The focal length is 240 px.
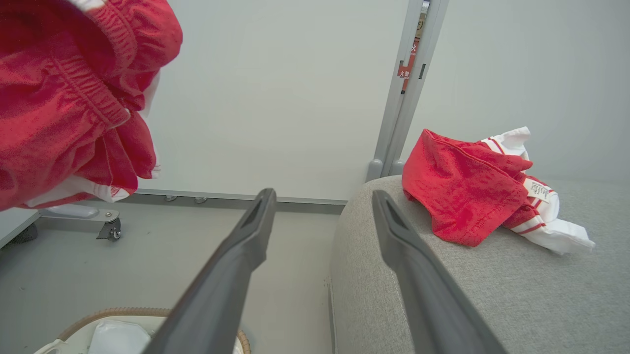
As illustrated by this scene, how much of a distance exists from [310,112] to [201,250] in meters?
0.51

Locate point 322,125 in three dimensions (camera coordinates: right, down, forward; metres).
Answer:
(0.020, -0.193, 0.664)

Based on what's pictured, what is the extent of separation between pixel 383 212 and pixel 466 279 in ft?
0.72

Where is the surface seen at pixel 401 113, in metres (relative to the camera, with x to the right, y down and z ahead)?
(0.235, -0.221, 0.648)

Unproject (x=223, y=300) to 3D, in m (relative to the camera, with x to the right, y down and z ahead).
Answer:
(-0.025, 0.028, 0.064)

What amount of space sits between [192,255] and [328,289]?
40.0 centimetres

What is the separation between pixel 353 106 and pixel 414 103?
0.16 metres

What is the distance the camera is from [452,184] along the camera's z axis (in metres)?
0.28

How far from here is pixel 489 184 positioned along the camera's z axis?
0.28 meters

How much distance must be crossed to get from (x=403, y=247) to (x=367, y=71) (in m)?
0.61

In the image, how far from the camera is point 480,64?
572mm

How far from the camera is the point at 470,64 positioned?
1.879 feet

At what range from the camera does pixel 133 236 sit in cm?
72.8

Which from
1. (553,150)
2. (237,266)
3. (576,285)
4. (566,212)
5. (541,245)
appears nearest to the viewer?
(237,266)

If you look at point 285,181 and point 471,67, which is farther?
point 285,181

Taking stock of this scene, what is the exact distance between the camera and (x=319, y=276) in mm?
669

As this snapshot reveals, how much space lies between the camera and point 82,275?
604mm

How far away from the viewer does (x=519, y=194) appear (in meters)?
0.26

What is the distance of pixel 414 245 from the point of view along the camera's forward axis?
0.249ft

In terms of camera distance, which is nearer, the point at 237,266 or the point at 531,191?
the point at 237,266

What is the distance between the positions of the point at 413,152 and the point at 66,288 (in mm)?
858

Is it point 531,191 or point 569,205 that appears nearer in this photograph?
point 531,191

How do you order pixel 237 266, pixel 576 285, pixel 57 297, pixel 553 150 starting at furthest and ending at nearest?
pixel 553 150 > pixel 57 297 > pixel 576 285 > pixel 237 266
